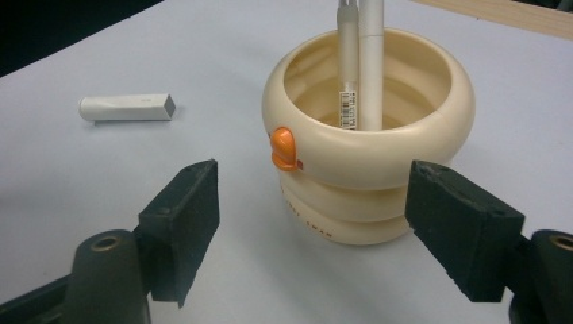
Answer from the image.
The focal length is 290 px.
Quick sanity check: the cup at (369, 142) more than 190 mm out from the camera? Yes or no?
no
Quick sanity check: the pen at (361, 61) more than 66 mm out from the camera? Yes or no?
yes
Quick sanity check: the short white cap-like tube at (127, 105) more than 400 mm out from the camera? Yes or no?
no
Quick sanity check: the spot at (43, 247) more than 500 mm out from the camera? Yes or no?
no
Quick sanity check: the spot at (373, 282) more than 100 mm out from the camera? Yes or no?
yes
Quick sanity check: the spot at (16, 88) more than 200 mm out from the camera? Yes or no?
yes
